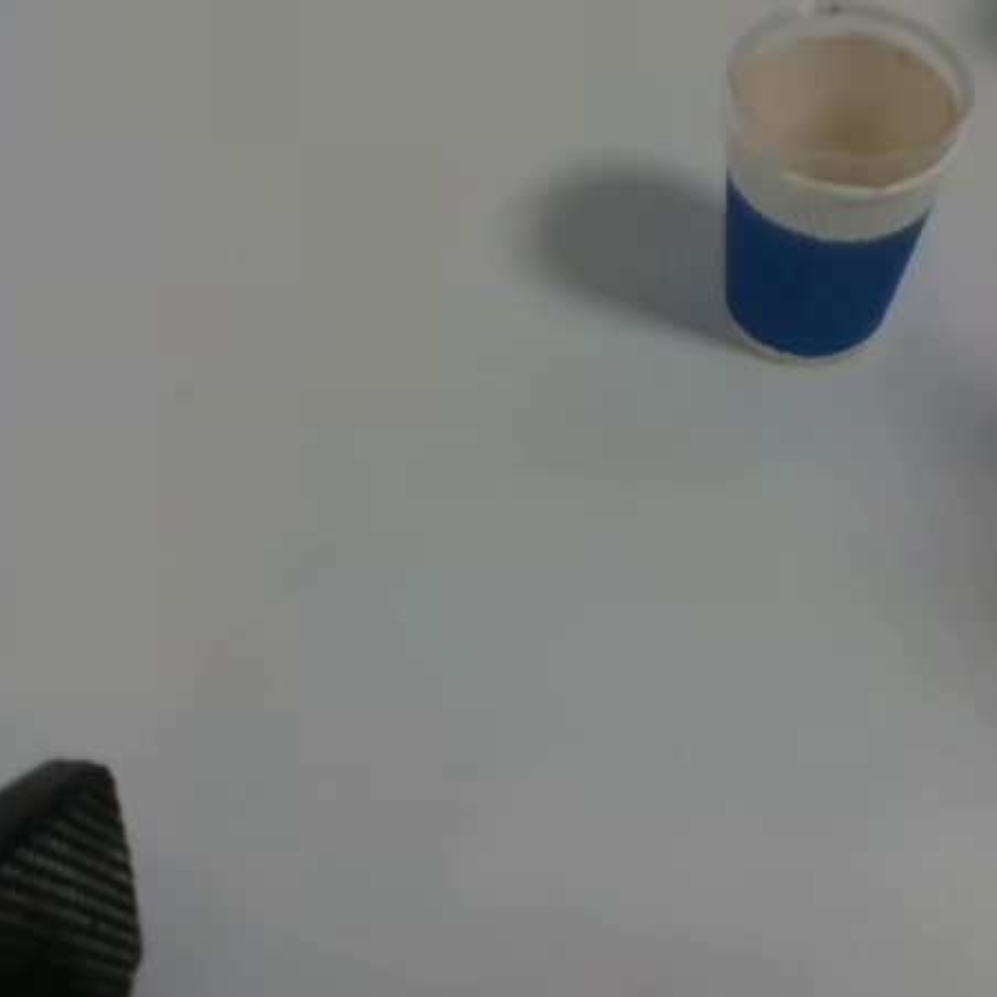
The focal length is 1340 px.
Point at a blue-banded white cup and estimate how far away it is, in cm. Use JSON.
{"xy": [829, 209], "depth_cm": 35.4}
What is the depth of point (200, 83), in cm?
49.5
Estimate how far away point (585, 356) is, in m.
0.425
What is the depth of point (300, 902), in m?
0.317
